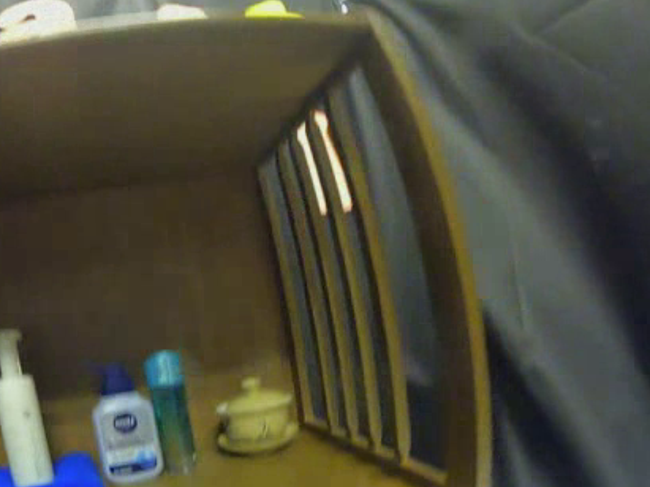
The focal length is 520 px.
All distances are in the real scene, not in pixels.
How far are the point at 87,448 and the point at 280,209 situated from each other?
1.286 feet

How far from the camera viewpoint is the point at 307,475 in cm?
42.0

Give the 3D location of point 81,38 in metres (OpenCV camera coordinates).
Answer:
(-0.134, -0.152, 0.273)

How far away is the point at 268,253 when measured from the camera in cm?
63.0

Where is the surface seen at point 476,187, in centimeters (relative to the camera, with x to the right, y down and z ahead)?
(35.2, -15.3, 114.3)

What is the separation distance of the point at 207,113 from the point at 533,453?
2.975ft

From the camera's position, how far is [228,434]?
1.637ft

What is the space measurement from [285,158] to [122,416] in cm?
34.9

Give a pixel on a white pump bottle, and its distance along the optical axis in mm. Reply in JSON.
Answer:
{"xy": [22, 415], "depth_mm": 396}

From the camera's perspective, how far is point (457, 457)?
0.310 meters

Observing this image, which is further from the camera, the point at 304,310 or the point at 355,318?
the point at 304,310

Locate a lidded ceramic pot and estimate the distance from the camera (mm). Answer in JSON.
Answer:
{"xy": [255, 419], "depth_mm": 486}

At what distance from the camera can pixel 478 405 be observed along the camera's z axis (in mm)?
297

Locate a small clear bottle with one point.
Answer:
[124,427]

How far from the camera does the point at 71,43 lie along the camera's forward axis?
0.273 m

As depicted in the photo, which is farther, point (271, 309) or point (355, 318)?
point (271, 309)

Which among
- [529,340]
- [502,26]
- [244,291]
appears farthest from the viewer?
[502,26]

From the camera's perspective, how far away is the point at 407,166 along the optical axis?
0.342 m

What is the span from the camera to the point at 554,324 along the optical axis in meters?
0.933

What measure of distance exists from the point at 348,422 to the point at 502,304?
0.624 meters
